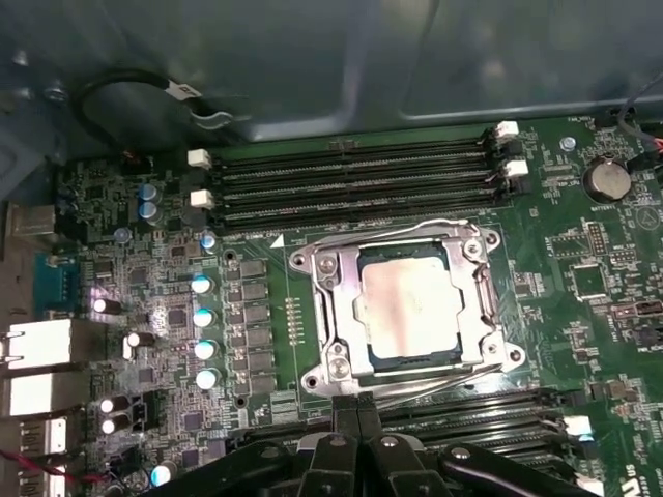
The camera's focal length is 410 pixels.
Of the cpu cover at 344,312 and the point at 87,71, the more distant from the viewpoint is the cpu cover at 344,312.
